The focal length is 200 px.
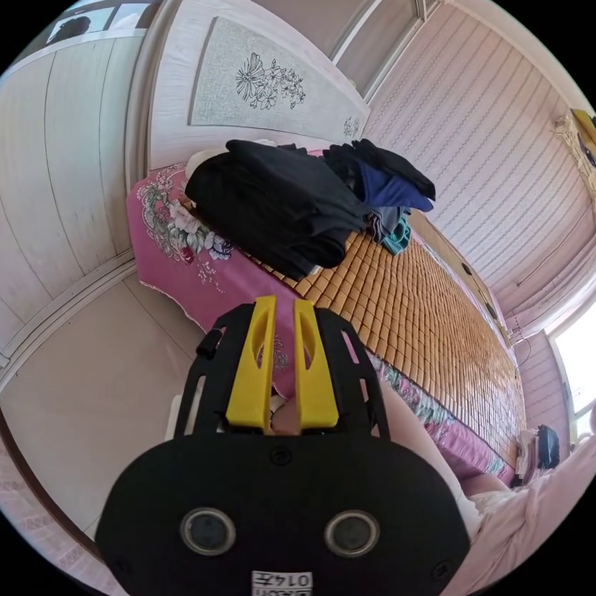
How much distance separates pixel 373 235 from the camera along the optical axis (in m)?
0.59

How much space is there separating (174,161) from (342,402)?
2.124 ft

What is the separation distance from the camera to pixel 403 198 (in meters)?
0.52

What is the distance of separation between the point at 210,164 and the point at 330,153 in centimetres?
43.7

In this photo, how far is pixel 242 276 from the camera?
35.0cm

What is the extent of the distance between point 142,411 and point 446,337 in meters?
1.00

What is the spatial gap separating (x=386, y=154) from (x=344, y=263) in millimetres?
383

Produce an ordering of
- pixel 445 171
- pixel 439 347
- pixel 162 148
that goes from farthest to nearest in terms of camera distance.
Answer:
pixel 445 171
pixel 439 347
pixel 162 148

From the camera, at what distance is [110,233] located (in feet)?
1.75

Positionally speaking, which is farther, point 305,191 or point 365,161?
point 365,161

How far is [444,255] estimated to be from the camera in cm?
111.9

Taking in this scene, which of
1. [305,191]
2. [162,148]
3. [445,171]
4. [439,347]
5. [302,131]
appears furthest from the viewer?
[445,171]

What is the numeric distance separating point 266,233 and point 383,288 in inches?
13.50

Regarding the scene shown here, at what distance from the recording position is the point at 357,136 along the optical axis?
1427 millimetres

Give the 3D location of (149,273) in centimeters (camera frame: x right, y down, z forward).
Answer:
(-45.4, -7.4, 51.8)

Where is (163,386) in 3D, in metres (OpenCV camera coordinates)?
(-0.460, 0.307, 0.563)

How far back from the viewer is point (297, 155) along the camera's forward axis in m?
0.31

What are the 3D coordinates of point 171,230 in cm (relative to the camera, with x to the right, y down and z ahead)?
(-26.2, -14.2, 35.7)

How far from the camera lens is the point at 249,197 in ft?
0.86

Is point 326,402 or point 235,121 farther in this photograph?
point 235,121

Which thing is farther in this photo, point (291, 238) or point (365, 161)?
point (365, 161)

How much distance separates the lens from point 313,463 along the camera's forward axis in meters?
0.04

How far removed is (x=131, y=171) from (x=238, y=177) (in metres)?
0.52
